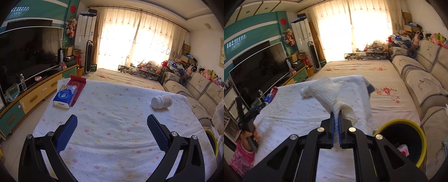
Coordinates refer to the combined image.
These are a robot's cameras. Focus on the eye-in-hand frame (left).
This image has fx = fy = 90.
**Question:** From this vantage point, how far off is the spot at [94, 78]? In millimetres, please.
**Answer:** 1764 millimetres

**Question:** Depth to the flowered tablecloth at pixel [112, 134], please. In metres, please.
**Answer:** 0.175 metres

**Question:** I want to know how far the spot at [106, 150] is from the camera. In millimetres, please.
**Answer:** 140 millimetres

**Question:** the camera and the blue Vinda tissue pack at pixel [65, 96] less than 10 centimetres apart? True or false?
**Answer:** false

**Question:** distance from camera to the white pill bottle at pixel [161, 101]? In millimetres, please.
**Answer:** 253 millimetres

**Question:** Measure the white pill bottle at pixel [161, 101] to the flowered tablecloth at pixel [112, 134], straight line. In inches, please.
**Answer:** 7.6 inches

